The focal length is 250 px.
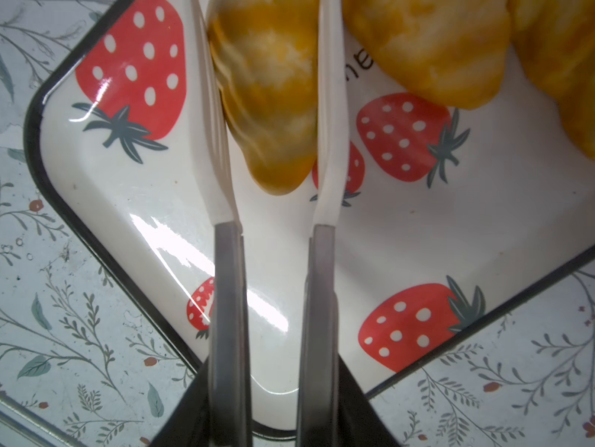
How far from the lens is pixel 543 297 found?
7.16 inches

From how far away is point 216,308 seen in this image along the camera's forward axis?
66mm

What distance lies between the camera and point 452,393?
194 mm

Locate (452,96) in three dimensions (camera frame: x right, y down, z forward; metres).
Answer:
(0.077, -0.059, 0.132)

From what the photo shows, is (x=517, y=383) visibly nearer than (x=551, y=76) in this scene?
No

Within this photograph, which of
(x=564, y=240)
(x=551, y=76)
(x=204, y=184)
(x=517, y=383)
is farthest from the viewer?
(x=517, y=383)

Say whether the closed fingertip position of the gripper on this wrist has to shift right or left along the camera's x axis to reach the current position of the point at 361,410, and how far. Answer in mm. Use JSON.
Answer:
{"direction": "right", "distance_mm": 25}

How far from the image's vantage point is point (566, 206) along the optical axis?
0.17 meters

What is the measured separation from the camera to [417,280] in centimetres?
17.3

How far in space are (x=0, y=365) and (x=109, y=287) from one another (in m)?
0.12

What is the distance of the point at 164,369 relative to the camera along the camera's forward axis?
0.608ft

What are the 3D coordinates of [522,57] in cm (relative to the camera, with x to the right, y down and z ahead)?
(12.0, -8.3, 14.5)

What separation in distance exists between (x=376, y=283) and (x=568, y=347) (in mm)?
138

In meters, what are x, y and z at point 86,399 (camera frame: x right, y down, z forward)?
(-0.172, 0.133, 0.189)

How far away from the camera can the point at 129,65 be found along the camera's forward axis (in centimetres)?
13.8

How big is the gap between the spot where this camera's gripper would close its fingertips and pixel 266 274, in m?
0.08

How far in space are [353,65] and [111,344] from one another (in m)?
0.25

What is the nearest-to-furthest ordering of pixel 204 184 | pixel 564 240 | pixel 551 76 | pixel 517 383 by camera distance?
pixel 204 184 < pixel 551 76 < pixel 564 240 < pixel 517 383

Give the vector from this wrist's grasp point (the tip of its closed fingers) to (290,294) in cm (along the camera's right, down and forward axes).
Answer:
(0.3, -0.3, 7.8)

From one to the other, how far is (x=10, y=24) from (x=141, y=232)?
0.471 ft

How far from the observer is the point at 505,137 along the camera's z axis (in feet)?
0.52

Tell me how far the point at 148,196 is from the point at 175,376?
0.13 metres

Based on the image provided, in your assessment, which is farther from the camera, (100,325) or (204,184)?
(100,325)

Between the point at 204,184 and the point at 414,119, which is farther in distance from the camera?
the point at 414,119

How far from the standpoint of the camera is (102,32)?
0.415ft

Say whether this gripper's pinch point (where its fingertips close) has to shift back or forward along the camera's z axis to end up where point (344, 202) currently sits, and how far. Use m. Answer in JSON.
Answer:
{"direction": "forward", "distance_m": 0.066}

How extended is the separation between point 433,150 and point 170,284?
7.39 inches
